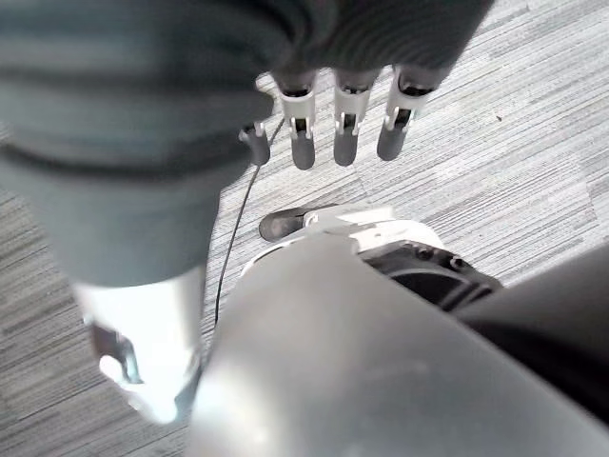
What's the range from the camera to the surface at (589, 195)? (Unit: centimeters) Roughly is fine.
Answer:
roughly 62 cm
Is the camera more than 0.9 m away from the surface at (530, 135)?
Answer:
no
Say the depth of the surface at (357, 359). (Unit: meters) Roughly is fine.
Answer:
roughly 0.06 m
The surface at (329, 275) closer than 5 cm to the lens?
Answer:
no
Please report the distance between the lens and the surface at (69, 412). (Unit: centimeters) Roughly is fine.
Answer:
roughly 65 cm
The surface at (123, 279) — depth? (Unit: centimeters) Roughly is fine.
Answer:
roughly 6 cm
